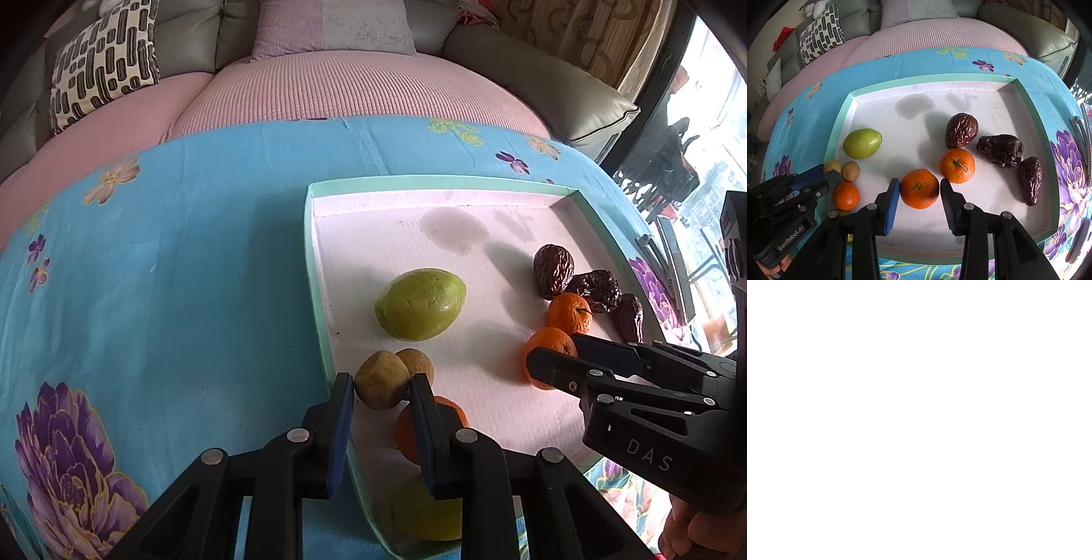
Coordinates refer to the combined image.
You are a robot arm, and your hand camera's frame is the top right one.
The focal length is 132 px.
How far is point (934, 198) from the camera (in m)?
0.115
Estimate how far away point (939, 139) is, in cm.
16.2
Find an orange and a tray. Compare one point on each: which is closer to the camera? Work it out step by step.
Orange: at (919, 188), depth ≈ 11.1 cm
Tray: at (839, 120), depth ≈ 18.1 cm
Comparison: 11.1 < 18.1
Answer: orange
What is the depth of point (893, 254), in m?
0.102
